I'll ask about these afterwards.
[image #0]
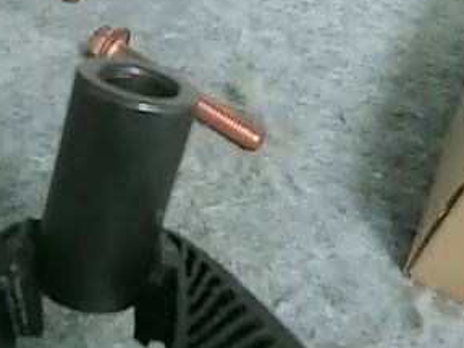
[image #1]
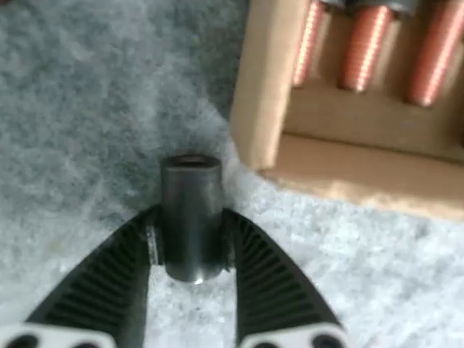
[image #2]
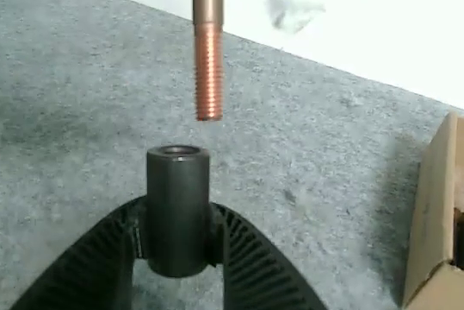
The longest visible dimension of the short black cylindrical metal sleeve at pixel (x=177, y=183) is 39 millimetres.
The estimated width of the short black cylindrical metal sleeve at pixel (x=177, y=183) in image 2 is 19 millimetres.
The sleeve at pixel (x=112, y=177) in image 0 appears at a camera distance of 105 millimetres.
